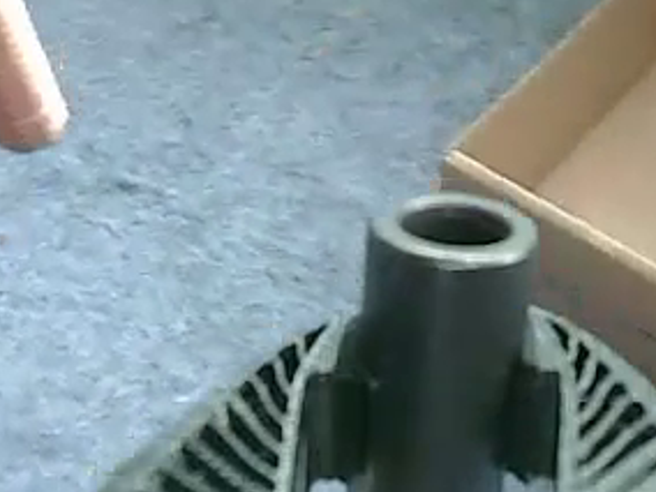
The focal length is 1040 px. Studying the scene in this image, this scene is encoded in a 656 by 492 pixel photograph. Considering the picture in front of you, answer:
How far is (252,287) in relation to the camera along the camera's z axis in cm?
32.7

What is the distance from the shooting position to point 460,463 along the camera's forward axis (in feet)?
0.36

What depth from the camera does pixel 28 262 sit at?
0.34 metres

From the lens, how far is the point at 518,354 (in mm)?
110

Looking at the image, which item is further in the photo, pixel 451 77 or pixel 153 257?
pixel 451 77

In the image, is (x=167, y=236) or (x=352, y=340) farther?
(x=167, y=236)

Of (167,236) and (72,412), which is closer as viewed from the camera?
(72,412)

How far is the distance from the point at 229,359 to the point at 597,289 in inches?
4.30

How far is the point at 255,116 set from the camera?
0.38 m

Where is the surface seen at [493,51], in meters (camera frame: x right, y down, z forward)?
(0.061, -0.072, 0.382)

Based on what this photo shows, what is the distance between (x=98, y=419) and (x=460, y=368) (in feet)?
0.71

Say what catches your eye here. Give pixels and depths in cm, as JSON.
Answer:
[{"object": "black sleeve", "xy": [440, 340], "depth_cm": 10.5}]

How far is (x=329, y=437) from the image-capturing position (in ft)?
0.37

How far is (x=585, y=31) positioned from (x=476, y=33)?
3.17 inches

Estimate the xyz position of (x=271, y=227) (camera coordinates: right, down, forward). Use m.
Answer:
(-0.018, -0.006, 0.341)

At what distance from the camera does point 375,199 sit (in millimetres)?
343

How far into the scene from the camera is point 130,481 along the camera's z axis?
0.316ft

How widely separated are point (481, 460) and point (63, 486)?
20.4cm
